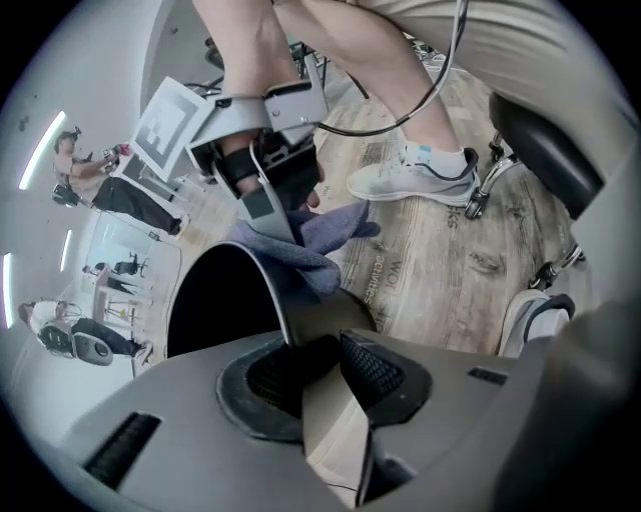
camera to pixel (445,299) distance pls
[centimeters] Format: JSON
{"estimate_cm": 22.4}

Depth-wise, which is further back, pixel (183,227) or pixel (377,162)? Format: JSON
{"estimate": "pixel (183,227)"}

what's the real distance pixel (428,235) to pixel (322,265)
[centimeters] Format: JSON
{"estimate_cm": 26.2}

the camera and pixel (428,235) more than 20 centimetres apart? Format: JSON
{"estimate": true}

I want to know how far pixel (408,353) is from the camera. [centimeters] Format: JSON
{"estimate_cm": 6.9}

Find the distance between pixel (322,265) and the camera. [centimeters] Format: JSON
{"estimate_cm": 14.1}

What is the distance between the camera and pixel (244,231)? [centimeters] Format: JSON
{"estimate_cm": 12.8}

